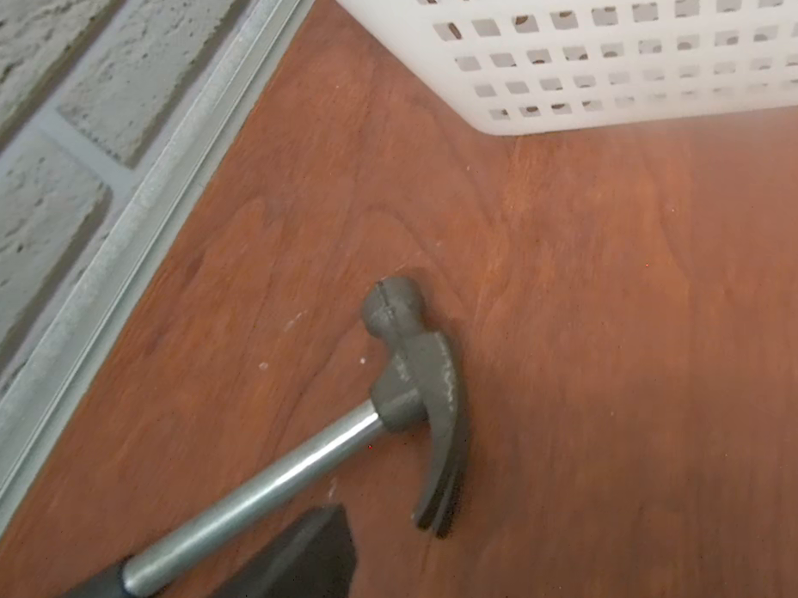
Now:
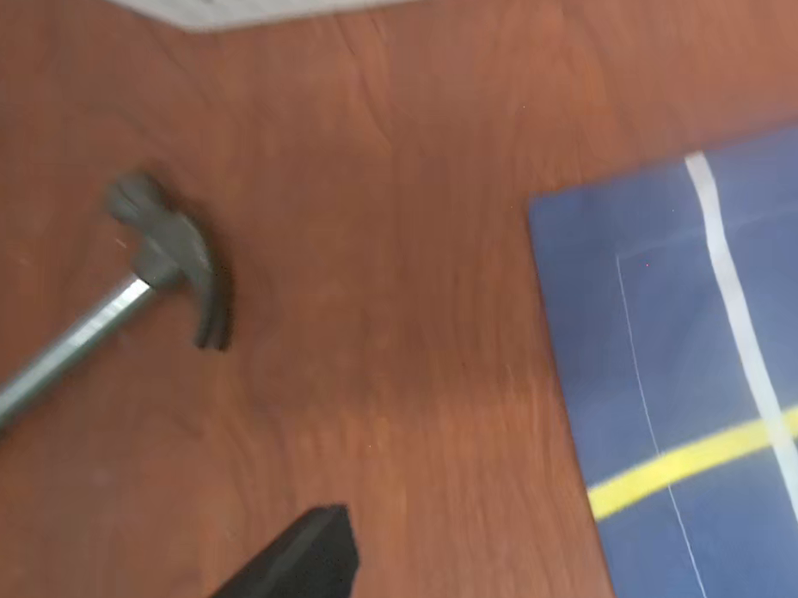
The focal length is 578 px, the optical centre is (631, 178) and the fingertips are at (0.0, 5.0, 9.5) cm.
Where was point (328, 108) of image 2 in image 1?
[617, 231]
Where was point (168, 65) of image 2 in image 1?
[456, 170]
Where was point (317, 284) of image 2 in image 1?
[578, 463]
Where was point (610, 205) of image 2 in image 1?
out of view
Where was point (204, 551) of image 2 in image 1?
out of view
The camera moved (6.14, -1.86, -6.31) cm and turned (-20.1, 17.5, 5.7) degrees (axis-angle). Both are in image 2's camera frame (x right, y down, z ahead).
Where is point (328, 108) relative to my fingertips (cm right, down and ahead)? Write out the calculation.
Match in image 1: (617, 231)
Lens distortion: small
With the camera's turn undone = (617, 231) rotated by (20.1, -17.5, -5.7) degrees = (423, 31)
Disparity in x = 423 − 328 = 95 px
Pixels from centre = 423 − 631 = -208 px
Depth = (focal length × move right − pixels from centre × move ahead) ÷ disparity = (578 × 6.14 − (-208) × (-6.31)) ÷ 95 = (3548.92 − 1312.48) ÷ 95 = 2236.44 ÷ 95 = 23.5 cm
Right of the camera ≈ -12.3 cm
Down from the camera ≈ -2.7 cm
From the fingertips = (right, down, depth) − fingertips = (-12.3, -2.7, 23.5) − (0.0, 5.0, 9.5) = (-12.3, -7.7, 14.0) cm
Would closing now pinch that exact spot? no
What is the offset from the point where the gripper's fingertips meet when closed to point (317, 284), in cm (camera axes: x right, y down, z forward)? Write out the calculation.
Match in image 1: (578, 463)
Lens distortion: small
With the camera's turn undone = (578, 463) rotated by (20.1, -17.5, -5.7) degrees = (422, 262)
Disparity in x = 422 − 317 = 105 px
Pixels from centre = 422 − 631 = -209 px
Depth = (focal length × move right − pixels from centre × move ahead) ÷ disparity = (578 × 6.14 − (-209) × (-6.31)) ÷ 105 = (3548.92 − 1318.79) ÷ 105 = 2230.13 ÷ 105 = 21.2 cm
Right of the camera ≈ -11.5 cm
Down from the camera ≈ 3.7 cm
From the fingertips = (right, down, depth) − fingertips = (-11.5, 3.7, 21.2) − (0.0, 5.0, 9.5) = (-11.5, -1.3, 11.7) cm
Would closing now pinch that exact spot? no
